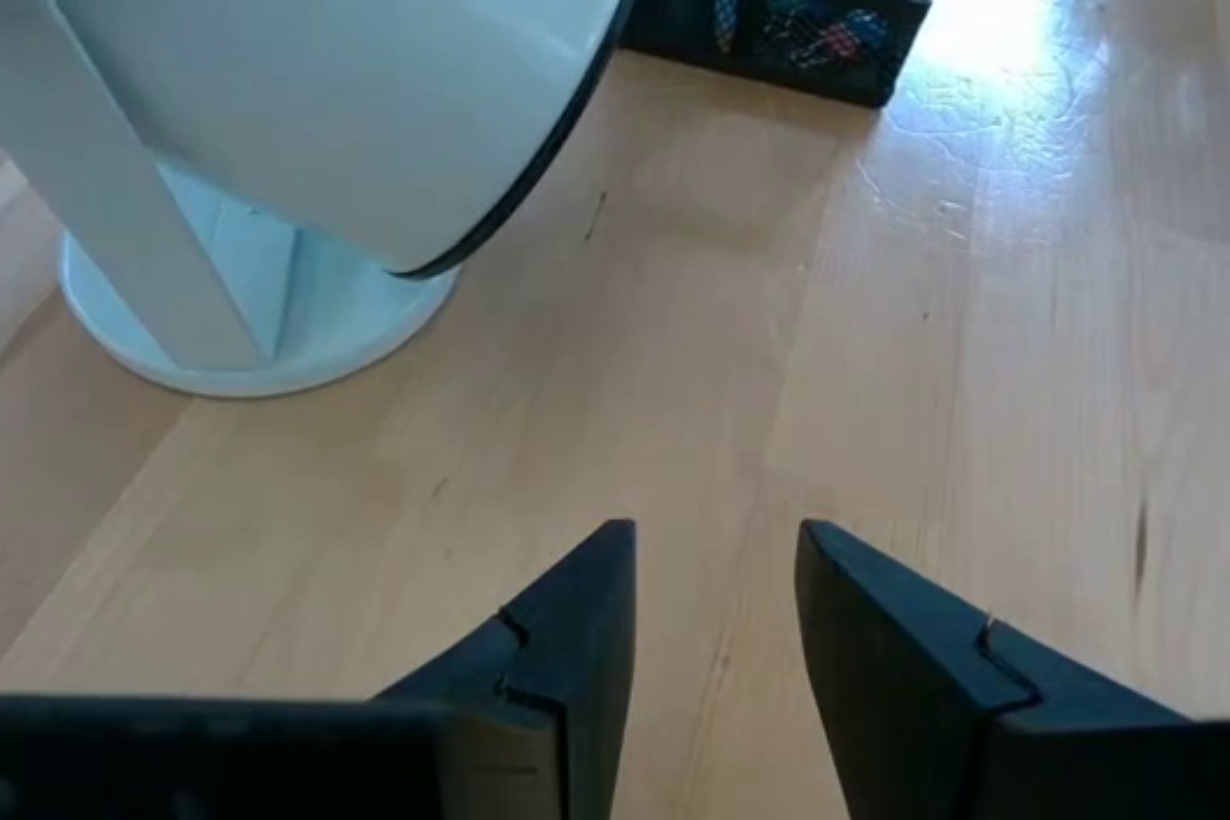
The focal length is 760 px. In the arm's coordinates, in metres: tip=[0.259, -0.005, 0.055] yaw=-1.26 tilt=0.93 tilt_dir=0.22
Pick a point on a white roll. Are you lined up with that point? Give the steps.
White roll: pixel (324, 140)
Spot straight below the gripper: (642, 673)
Offset right in the image ~ -0.064 m
Offset up in the image ~ 0.068 m
Image right, in the arm's axes = (cos(yaw), sin(yaw)) = (cos(-1.26), sin(-1.26)) = (0.306, -0.952)
Image up, in the arm's axes = (-sin(yaw), cos(yaw)) = (0.952, 0.306)
Move = offset right * image right + offset up * image up = -0.064 * (0.306, -0.952) + 0.068 * (0.952, 0.306) = (0.045, 0.082) m
New position = tip + move = (0.259, -0.005) + (0.045, 0.082) = (0.304, 0.077) m
Length of the move = sqrt(0.045**2 + 0.082**2) = 0.094 m
Lined up (within 0.02 m)? 0.094 >= 0.02, so no
